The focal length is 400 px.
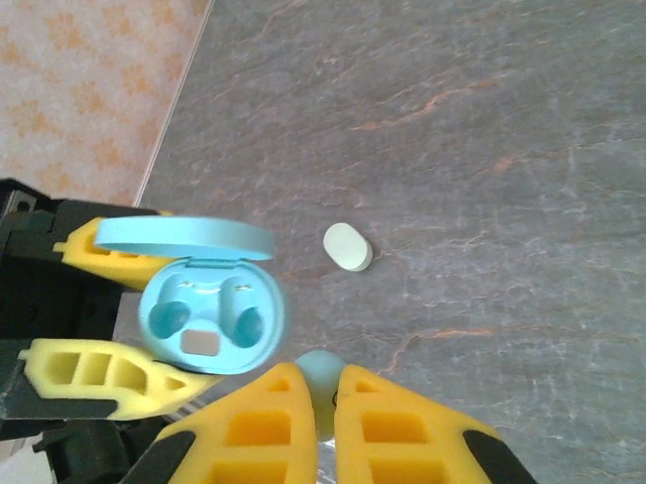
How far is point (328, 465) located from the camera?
0.41 m

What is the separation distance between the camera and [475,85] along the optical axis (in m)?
0.43

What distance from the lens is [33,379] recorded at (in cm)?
13.3

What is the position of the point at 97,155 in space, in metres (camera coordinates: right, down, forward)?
(-0.395, -0.143, 0.674)

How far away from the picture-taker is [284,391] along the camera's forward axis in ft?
0.26

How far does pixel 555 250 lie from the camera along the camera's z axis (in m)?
0.36

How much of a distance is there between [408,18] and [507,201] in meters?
0.28

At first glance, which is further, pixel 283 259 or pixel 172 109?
pixel 172 109

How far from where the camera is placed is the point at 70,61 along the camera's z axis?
2.005ft

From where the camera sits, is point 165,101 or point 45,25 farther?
point 165,101

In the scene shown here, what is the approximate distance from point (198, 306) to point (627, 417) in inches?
13.67

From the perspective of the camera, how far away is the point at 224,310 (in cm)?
14.4

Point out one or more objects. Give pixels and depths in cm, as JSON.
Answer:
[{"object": "teal earbud", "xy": [321, 375], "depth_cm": 8.7}]

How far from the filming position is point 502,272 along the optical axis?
0.38 meters

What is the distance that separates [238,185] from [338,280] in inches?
8.52

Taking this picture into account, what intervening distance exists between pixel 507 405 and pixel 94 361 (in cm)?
33.6

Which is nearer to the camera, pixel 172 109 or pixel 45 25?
pixel 45 25

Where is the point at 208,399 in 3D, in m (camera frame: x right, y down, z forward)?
(-0.151, 0.205, 0.498)
